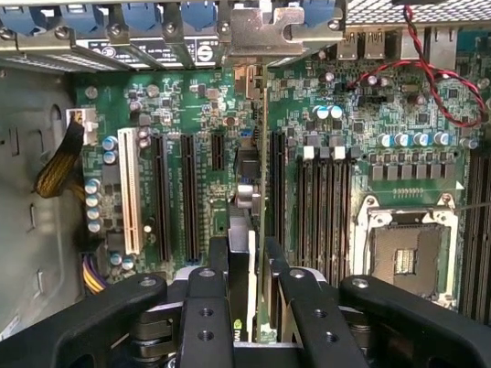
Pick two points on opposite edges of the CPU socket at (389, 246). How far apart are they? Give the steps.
Physical size ≈ 8.0 cm
Edge pixels: (350, 245), (455, 250)
Apparent size = √((455 − 350)² + (250 − 245)²) = 105 px
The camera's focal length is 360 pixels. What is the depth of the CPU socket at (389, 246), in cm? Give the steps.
Distance = focal length × physical size ÷ apparent size = 360 × 8.0 ÷ 105 = 27.4 cm
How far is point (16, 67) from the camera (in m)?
0.172
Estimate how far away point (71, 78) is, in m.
0.243
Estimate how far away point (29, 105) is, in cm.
19.6
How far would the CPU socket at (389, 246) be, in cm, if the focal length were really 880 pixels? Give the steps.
Distance = focal length × physical size ÷ apparent size = 880 × 8.0 ÷ 105 = 67.0 cm
